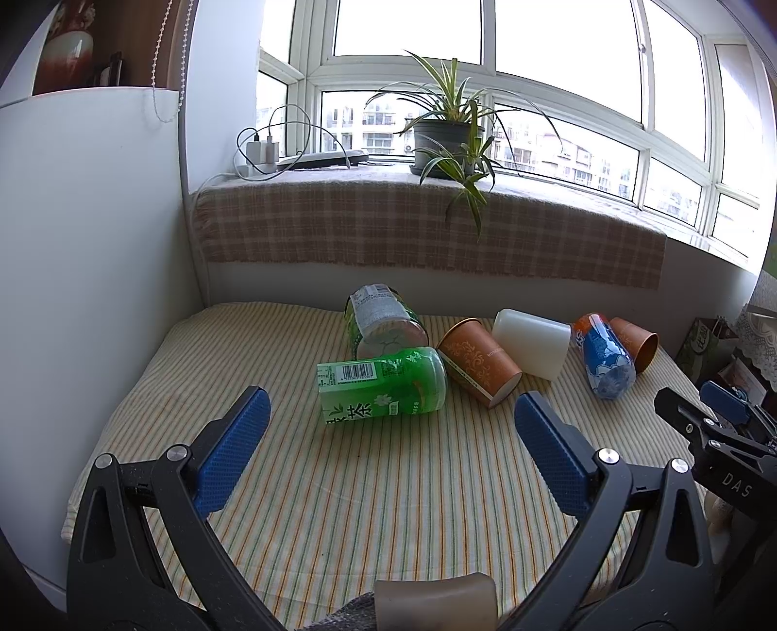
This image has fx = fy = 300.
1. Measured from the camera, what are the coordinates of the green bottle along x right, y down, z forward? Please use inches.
(0.6, 2.5, 10.1)
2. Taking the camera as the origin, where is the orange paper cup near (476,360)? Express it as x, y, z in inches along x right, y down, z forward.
(3.4, 2.0, 11.4)
